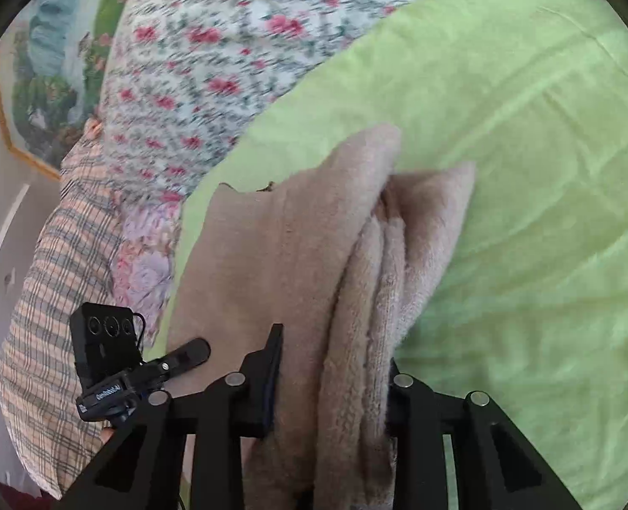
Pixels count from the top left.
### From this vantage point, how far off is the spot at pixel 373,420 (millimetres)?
69 millimetres

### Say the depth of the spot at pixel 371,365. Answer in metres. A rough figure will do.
0.08 metres

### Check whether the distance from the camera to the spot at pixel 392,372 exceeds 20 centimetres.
no

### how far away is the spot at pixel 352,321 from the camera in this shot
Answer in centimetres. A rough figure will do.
9 centimetres

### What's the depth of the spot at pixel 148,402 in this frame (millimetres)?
63 millimetres

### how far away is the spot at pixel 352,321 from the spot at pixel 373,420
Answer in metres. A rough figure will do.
0.04 metres

